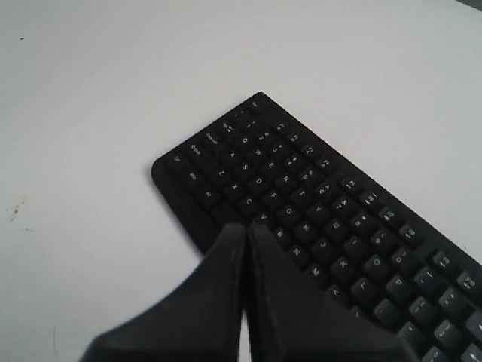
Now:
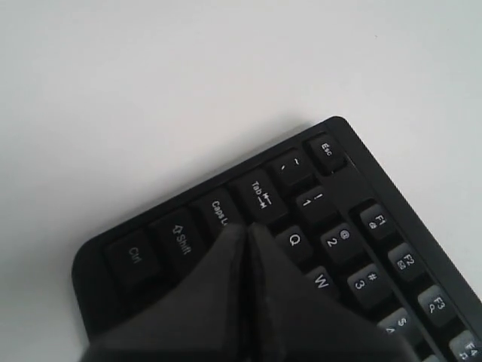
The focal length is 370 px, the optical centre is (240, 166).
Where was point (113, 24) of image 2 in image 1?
[147, 80]
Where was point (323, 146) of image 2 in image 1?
[253, 103]
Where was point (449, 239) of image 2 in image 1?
[324, 135]
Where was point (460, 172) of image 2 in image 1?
[328, 107]
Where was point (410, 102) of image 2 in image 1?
[300, 83]
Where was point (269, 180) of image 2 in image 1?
[230, 122]
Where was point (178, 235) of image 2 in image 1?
[194, 149]
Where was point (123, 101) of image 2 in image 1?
[159, 110]
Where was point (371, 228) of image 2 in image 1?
[279, 130]
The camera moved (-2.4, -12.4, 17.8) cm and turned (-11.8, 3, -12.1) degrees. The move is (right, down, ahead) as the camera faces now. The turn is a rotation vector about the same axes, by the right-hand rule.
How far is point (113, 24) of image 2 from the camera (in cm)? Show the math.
In image 1: (147, 80)
Lens distortion: small
With the camera's turn undone = (147, 80) rotated by (11.8, -3, 12.1) degrees = (149, -29)
Disparity in y = -29 − 24 = -53 px
Pixels from centre = -29 − 166 = -195 px
Depth = (focal length × move down − pixels from centre × move ahead) / disparity = (370 × (-12.4) − (-195) × 17.8) / (-53) = (-4588 − (-3471)) / (-53) = -1117 / (-53) = 21.1 cm
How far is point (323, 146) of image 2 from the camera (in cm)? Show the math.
In image 1: (253, 103)
Lens distortion: small
With the camera's turn undone = (253, 103) rotated by (11.8, -3, 12.1) degrees = (256, 24)
Disparity in y = 24 − 146 = -122 px
Pixels from centre = 24 − 166 = -142 px
Depth = (focal length × move down − pixels from centre × move ahead) / disparity = (370 × (-12.4) − (-142) × 17.8) / (-122) = (-4588 − (-2527.6)) / (-122) = -2060.4 / (-122) = 16.9 cm
